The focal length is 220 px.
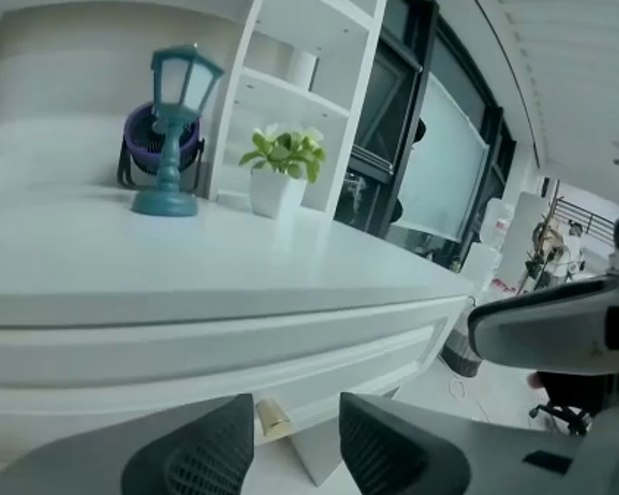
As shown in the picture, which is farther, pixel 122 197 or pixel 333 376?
pixel 122 197

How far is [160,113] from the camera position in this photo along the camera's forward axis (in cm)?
18.7

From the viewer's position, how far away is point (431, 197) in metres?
1.94

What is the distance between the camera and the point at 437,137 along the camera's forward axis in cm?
173.0

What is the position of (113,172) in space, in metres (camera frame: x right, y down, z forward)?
(-0.539, -0.233, 0.493)

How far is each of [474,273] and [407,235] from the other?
780 mm

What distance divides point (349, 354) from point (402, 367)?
0.14 metres

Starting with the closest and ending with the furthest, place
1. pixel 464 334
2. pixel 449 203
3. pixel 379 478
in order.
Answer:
1. pixel 379 478
2. pixel 464 334
3. pixel 449 203

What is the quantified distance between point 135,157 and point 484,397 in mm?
1991

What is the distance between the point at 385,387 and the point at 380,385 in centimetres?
1.0

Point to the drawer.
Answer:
[115,378]

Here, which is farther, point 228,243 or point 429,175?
point 429,175

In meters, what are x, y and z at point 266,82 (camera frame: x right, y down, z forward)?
(-0.078, -0.323, 0.390)

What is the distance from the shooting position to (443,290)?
0.23 m

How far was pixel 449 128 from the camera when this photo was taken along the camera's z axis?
5.881 ft

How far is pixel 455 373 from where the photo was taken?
48.29 inches

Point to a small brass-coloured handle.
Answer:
(272, 420)

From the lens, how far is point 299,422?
0.15 meters

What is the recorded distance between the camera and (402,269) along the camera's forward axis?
0.765ft
